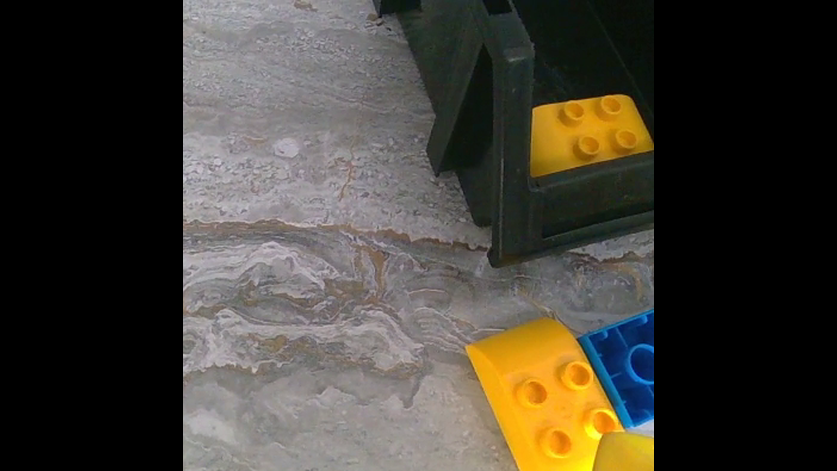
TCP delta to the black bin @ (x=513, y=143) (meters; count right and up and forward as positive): (0.041, 0.051, 0.071)
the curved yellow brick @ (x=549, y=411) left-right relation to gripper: right
